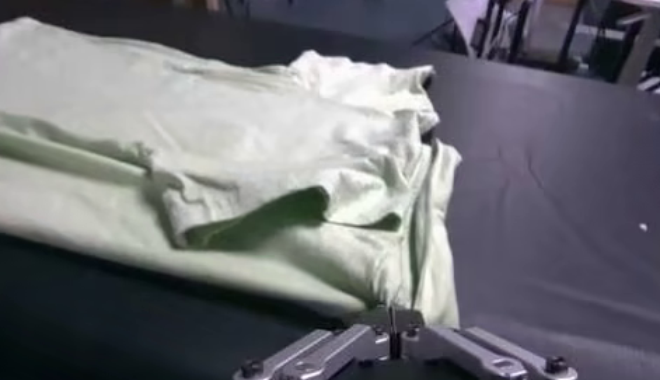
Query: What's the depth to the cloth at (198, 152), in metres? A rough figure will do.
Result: 0.35 m.
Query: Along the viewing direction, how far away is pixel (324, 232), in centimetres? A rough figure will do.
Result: 26 cm.
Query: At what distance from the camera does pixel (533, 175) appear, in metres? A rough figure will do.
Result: 0.39 m.
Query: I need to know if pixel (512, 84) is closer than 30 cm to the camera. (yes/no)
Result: No.
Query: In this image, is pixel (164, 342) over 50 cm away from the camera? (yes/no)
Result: No.
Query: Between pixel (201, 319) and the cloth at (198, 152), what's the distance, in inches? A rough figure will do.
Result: 6 in.
